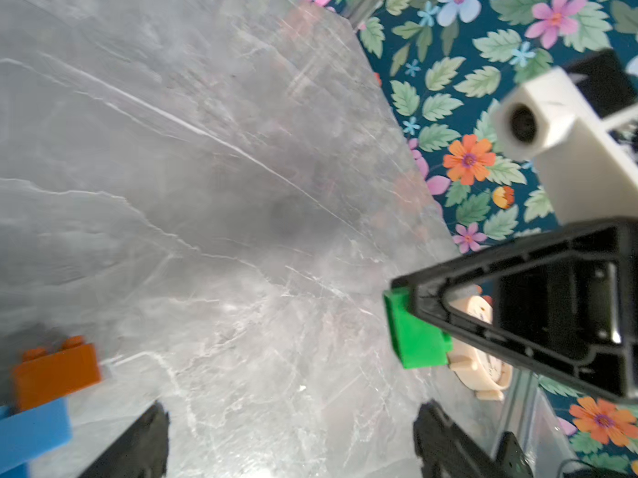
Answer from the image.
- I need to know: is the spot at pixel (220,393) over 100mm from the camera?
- Yes.
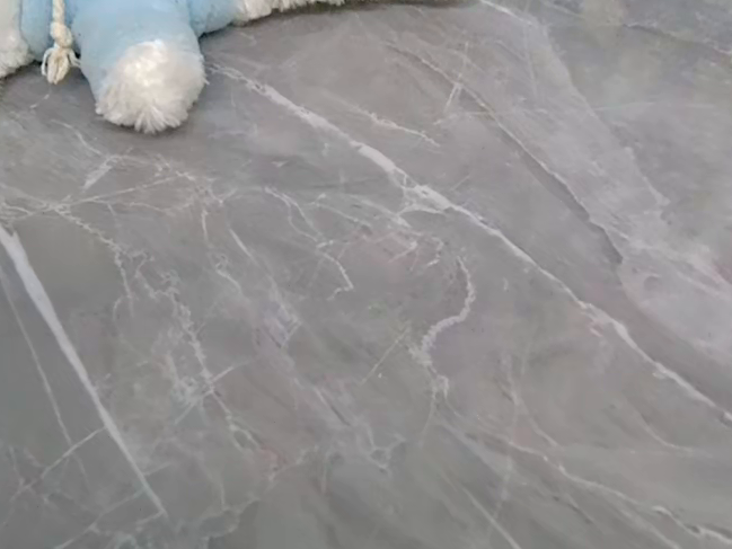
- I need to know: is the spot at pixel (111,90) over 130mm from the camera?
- Yes.
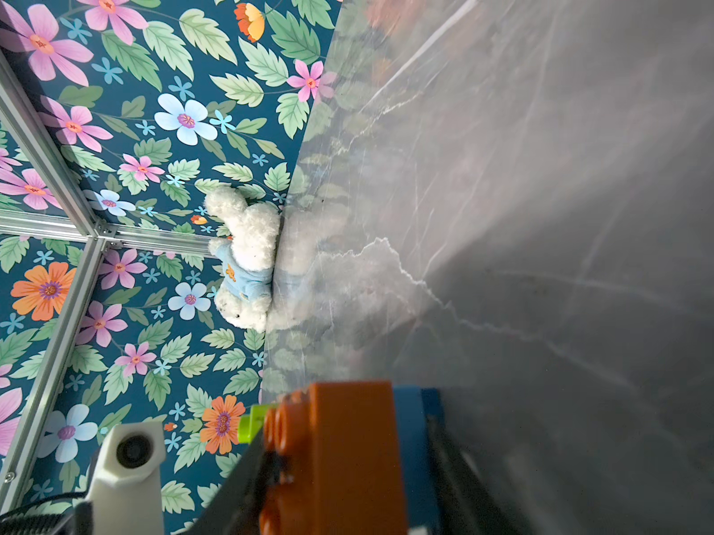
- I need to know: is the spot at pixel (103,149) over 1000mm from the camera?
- No.
